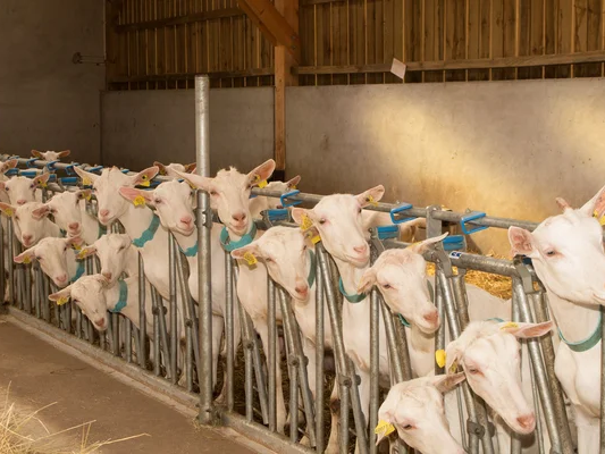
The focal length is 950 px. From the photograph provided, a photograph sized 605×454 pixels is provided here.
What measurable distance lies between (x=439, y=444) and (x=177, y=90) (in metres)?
12.8

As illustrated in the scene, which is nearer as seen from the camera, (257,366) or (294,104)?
(257,366)

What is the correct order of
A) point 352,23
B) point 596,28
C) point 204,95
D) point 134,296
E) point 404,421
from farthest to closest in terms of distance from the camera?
point 352,23 > point 596,28 > point 134,296 > point 204,95 > point 404,421

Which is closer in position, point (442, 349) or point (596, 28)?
point (442, 349)

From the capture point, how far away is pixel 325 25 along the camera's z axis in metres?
12.5

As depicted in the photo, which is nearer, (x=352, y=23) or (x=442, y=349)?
(x=442, y=349)

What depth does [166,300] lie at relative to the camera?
6.39 meters

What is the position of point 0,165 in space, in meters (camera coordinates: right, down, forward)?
(-2.64, -0.54, 8.37)

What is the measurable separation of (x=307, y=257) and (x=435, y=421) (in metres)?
1.49

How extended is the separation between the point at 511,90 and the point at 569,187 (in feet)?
3.95

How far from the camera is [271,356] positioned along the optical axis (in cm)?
494

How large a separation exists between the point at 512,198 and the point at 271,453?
5.45 m

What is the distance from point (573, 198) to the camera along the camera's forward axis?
351 inches

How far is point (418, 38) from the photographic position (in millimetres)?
11079

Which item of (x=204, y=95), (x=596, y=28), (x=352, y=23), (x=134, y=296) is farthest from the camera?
(x=352, y=23)

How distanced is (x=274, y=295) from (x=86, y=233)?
2672 mm

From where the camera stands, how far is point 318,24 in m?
12.6

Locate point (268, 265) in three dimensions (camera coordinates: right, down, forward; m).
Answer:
(-0.17, 0.19, 4.77)

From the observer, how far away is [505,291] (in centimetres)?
794

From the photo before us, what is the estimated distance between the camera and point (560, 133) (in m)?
8.96

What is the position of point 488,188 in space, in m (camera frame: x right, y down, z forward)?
(1.92, -0.39, 9.82)

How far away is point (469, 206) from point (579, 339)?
6566mm

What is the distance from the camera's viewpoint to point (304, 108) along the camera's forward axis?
12586mm
